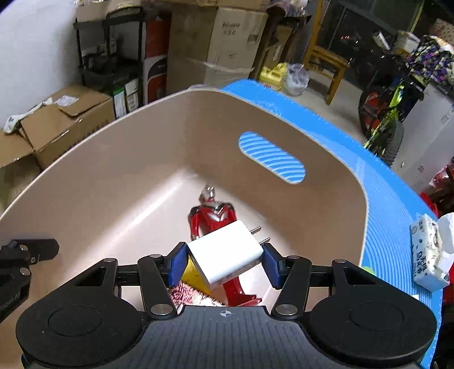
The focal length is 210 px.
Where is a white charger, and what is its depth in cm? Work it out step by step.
Position in the image: (227, 251)
Edges: (197, 268), (254, 237)
Apparent size = sqrt((254 - 197)^2 + (268 - 237)^2) = 65 px
Physical size ≈ 4.3 cm
Depth = focal length * physical size / apparent size = 210 * 4.3 / 65 = 13.9 cm
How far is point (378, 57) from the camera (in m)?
1.721
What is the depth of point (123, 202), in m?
0.206
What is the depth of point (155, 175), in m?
0.233
